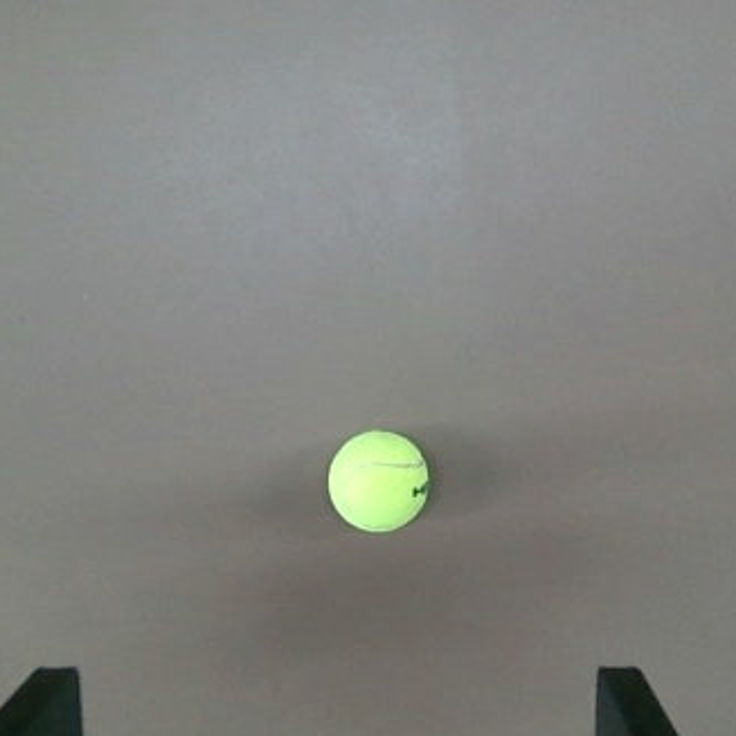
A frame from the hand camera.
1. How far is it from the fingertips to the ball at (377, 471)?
389 millimetres
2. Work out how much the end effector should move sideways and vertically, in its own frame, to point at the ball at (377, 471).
left by 3 millimetres and down by 47 millimetres
